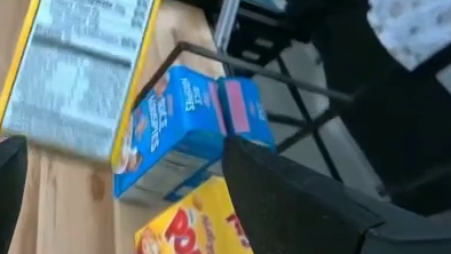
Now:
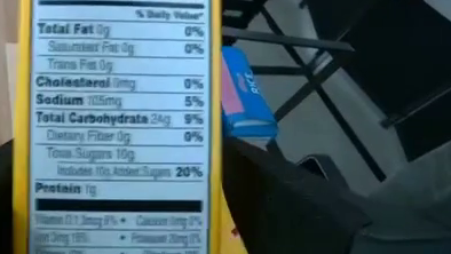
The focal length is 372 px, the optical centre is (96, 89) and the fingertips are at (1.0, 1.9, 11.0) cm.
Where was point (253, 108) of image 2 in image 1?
[257, 130]
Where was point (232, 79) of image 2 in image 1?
[245, 103]
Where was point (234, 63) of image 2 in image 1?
[247, 92]
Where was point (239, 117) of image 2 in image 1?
[246, 134]
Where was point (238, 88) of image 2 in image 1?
[249, 112]
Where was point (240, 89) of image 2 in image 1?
[250, 114]
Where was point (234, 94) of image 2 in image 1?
[244, 114]
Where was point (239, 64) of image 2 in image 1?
[252, 94]
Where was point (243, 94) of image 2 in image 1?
[252, 118]
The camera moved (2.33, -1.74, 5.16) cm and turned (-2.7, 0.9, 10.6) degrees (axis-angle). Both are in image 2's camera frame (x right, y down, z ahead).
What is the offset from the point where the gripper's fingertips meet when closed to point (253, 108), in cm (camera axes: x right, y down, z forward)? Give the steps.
Same point in image 1: (257, 130)
Lens distortion: small
With the camera's turn undone = (257, 130) rotated by (2.7, -0.9, -10.6) degrees = (253, 83)
Disparity in y = 83 - 108 = -25 px
Pixels from centre = 83 - 89 = -6 px
Depth = (focal length × move down - pixels from centre × move ahead) / disparity = (372 × (-1.74) - (-6) × 5.16) / (-25) = (-647.28 - (-30.96)) / (-25) = -616.32 / (-25) = 24.7 cm
Right of the camera = (x - centre x) × depth / focal length = (253 - 96) × 24.7 / 372 = 10.4 cm
Down from the camera = (y - centre y) × depth / focal length = (108 - 89) × 24.7 / 372 = 1.3 cm
Offset = (right, down, depth) - fingertips = (10.4, 1.3, 24.7) - (1.0, 1.9, 11.0) = (9.4, -0.6, 13.7) cm
Is that point where the fingertips would close? no
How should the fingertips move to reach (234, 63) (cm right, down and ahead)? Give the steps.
Same point in image 1: (247, 92)
Lens distortion: small
With the camera's turn undone = (247, 92) rotated by (2.7, -0.9, -10.6) degrees = (237, 47)
Disparity in y = 47 - 63 = -16 px
Pixels from centre = 47 - 89 = -42 px
Depth = (focal length × move down - pixels from centre × move ahead) / disparity = (372 × (-1.74) - (-42) × 5.16) / (-16) = (-647.28 - (-216.72)) / (-16) = -430.56 / (-16) = 26.9 cm
Right of the camera = (x - centre x) × depth / focal length = (234 - 96) × 26.9 / 372 = 10.0 cm
Down from the camera = (y - centre y) × depth / focal length = (63 - 89) × 26.9 / 372 = -1.9 cm
Offset = (right, down, depth) - fingertips = (10.0, -1.9, 26.9) - (1.0, 1.9, 11.0) = (9.0, -3.8, 15.9) cm
Is that point where the fingertips would close? no
